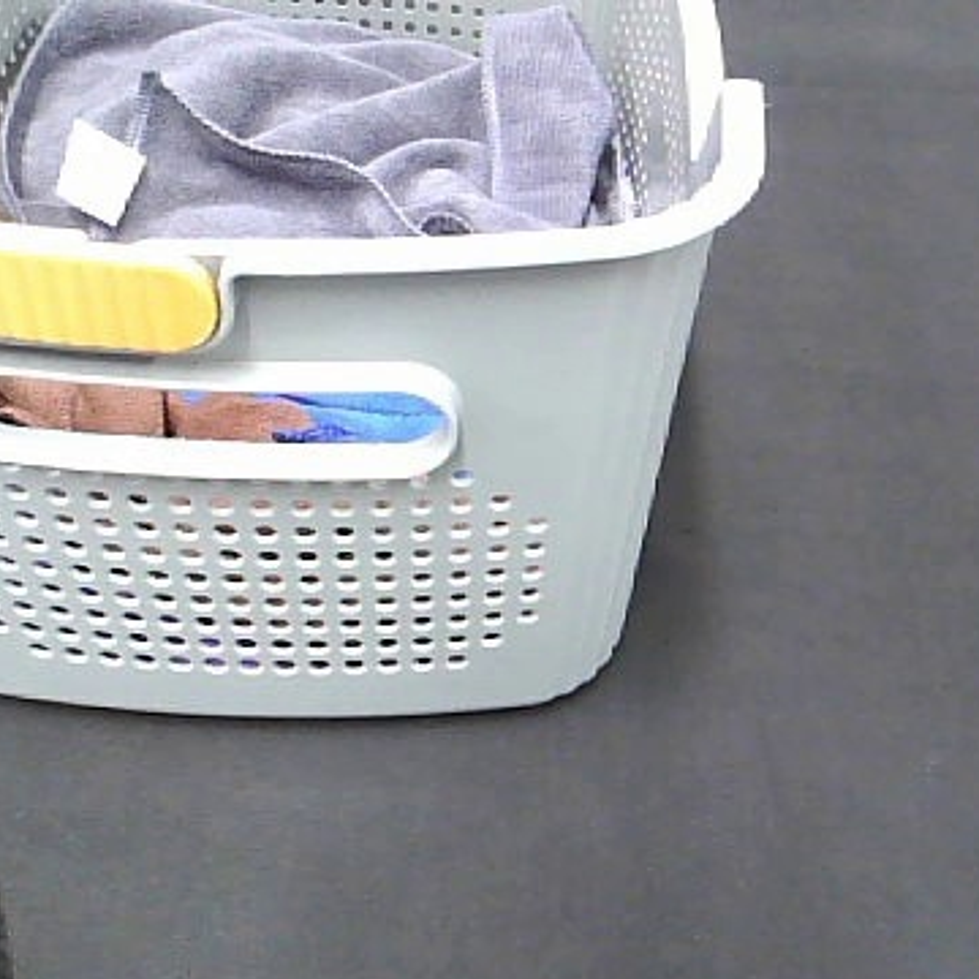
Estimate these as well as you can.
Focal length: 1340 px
> In a left-to-right scan of the image, is the grey perforated basket near 292,547 met after or before the midpoint?
before
> Which side of the photo is the grey perforated basket near 292,547 on, right or left?
left
